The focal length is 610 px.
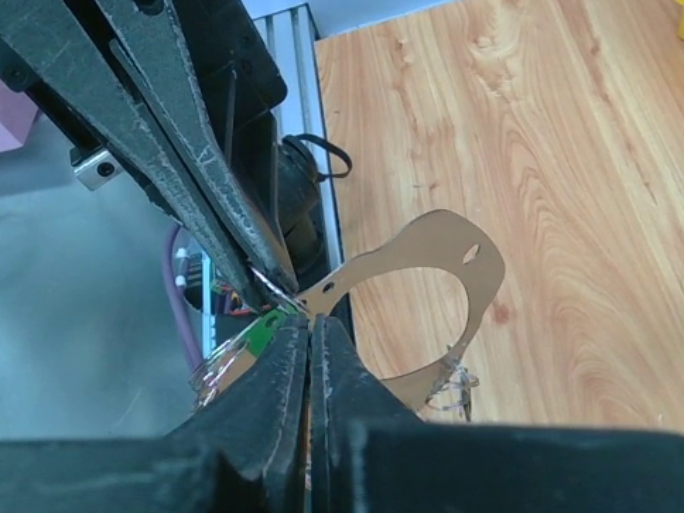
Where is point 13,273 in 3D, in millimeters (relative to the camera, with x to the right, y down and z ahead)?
(-340, 18, 608)

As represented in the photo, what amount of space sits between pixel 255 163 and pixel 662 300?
0.372 metres

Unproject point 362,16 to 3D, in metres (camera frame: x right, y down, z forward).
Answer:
(0.023, -0.279, 0.705)

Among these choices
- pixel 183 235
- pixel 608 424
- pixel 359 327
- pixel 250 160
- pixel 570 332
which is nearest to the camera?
pixel 250 160

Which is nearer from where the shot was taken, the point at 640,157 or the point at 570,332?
the point at 570,332

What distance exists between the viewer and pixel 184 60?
0.149 meters

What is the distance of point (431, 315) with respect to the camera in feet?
1.595

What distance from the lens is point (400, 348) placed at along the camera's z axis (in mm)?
480

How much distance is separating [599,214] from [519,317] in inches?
4.25

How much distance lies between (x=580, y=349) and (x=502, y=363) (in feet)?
0.183

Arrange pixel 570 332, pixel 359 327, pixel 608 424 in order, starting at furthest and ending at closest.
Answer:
pixel 359 327 → pixel 570 332 → pixel 608 424

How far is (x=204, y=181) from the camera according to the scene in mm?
149

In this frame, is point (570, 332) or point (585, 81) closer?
point (570, 332)

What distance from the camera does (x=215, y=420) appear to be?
83 mm

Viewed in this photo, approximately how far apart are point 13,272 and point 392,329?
1.315 feet

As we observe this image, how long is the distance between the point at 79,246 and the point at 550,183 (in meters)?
0.451

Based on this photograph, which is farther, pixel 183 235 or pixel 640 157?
pixel 183 235

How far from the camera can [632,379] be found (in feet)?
1.416

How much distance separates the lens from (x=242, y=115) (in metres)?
0.197

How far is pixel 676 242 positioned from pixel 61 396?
1.720ft

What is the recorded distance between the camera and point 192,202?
0.149m

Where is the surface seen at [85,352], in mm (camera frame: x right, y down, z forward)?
(-236, 88, 544)

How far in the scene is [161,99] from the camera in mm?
148
